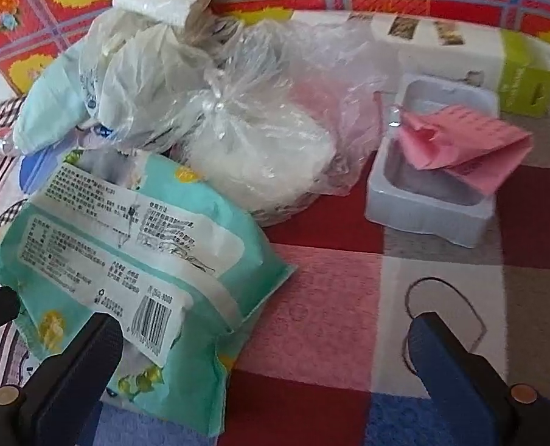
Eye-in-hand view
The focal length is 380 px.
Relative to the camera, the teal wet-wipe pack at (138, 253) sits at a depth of 21.5 cm.
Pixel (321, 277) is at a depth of 21.0 cm.
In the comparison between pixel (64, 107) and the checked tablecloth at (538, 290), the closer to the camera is the checked tablecloth at (538, 290).
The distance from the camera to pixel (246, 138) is 23.7 cm.
